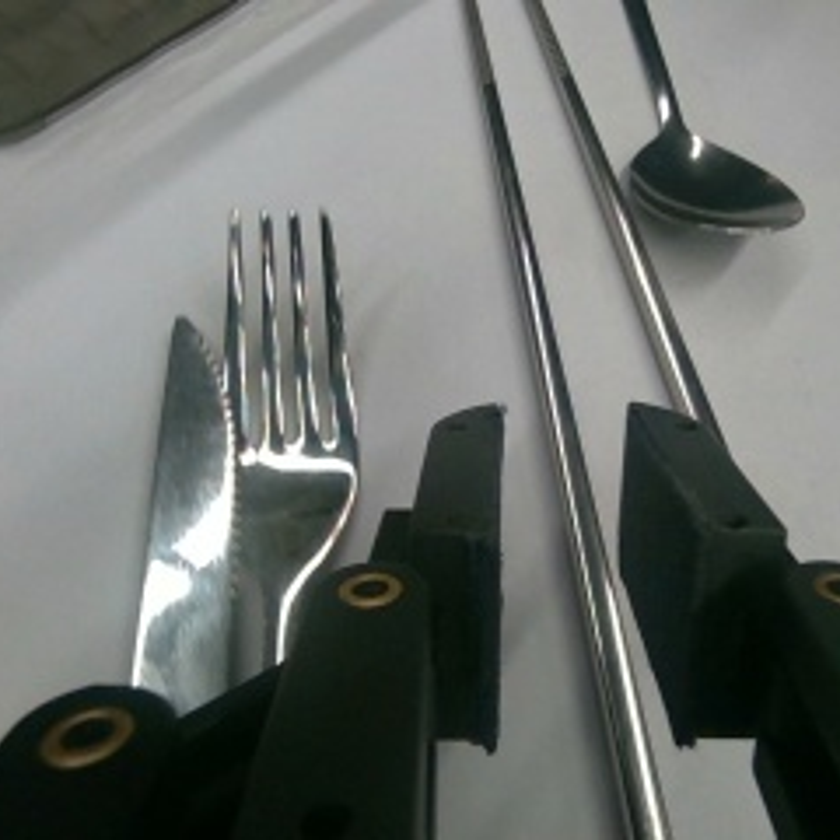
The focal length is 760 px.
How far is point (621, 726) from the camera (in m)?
0.127
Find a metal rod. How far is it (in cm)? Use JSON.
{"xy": [635, 747], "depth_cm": 12.6}
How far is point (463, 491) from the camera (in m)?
0.083
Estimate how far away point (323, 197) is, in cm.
16.8
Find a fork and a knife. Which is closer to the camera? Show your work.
Fork: pixel (295, 439), depth: about 13.9 cm
Knife: pixel (180, 656), depth: about 11.8 cm
Comparison: 11.8 < 13.9
Answer: knife
